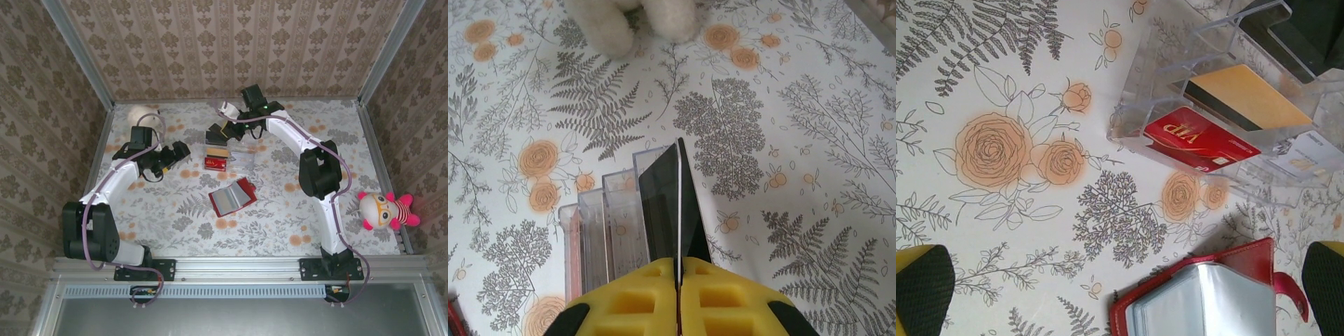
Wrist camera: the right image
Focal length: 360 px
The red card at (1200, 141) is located 15.2 centimeters from the end effector's fingertips.
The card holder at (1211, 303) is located 23.1 centimeters from the end effector's fingertips.
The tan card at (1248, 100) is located 15.4 centimeters from the end effector's fingertips.
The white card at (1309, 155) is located 23.0 centimeters from the end effector's fingertips.
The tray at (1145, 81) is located 15.3 centimeters from the end effector's fingertips.
